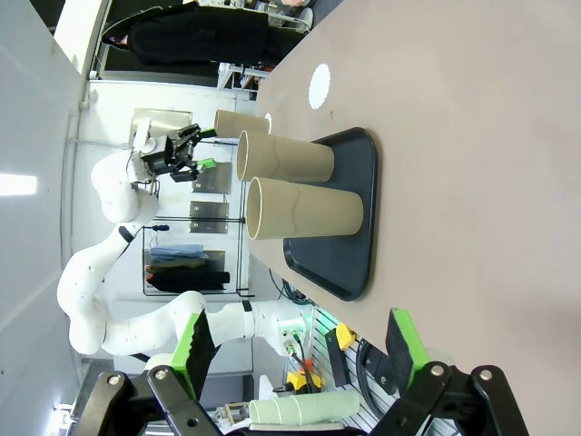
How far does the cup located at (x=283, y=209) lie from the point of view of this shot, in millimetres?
420 mm
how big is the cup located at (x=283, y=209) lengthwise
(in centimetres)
16.9 cm
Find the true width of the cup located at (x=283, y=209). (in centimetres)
7.1 cm
